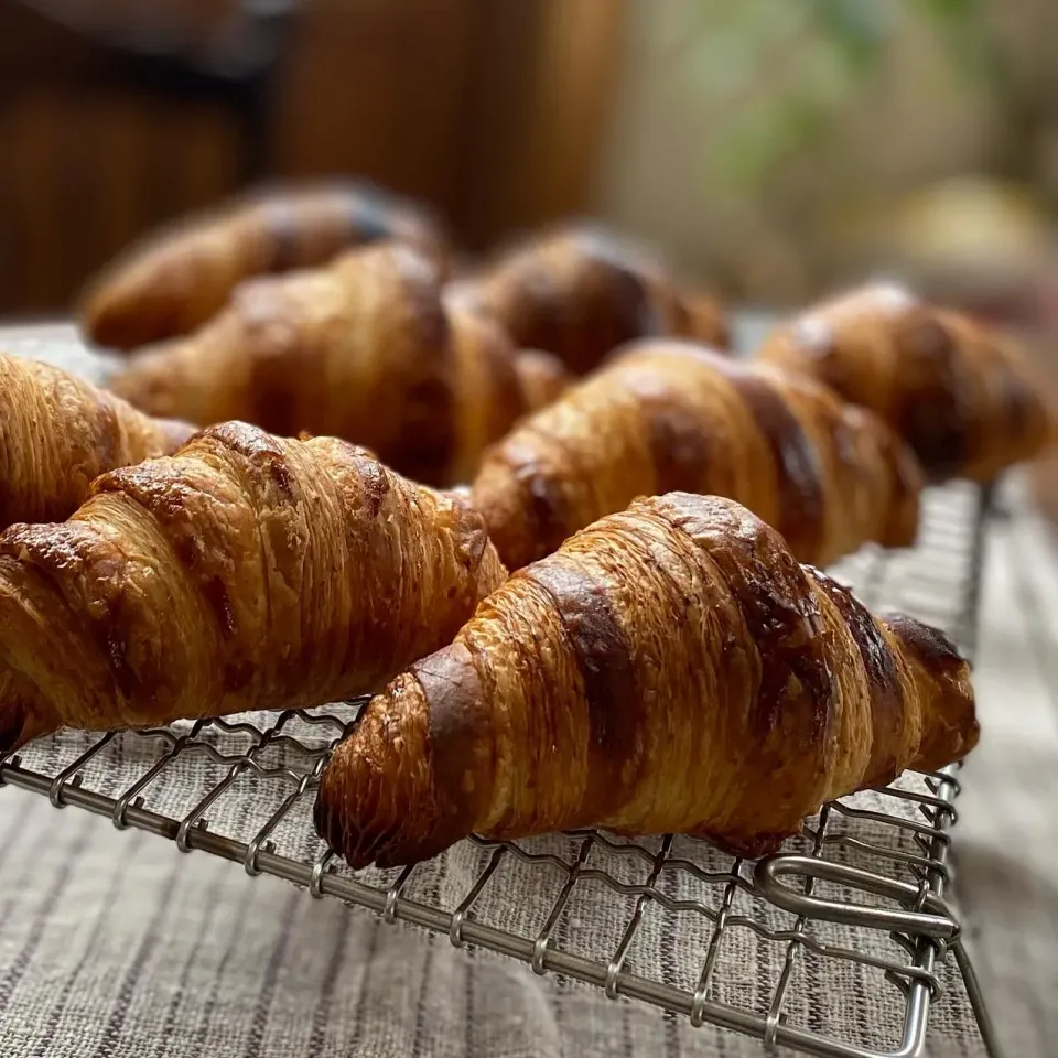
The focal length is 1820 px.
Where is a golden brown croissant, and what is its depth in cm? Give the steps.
Position in the image: (646, 697)
Opposite edges: (326, 768), (949, 647)
Apparent span = √((949 - 326)² + (768 - 647)²) = 635 px
Physical span ≈ 13.0 cm
Depth = focal length · physical span / apparent span = 1820 · 13.0 / 635 = 37.3 cm
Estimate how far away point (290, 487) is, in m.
0.39
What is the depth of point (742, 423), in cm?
49.3
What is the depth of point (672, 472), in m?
0.48
